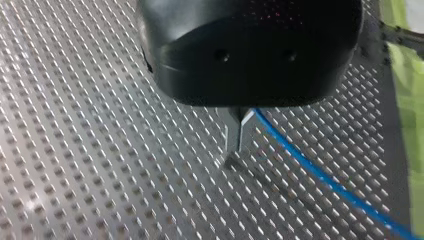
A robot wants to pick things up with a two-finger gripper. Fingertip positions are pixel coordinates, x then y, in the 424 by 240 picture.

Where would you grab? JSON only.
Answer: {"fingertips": [[273, 155], [292, 133]]}

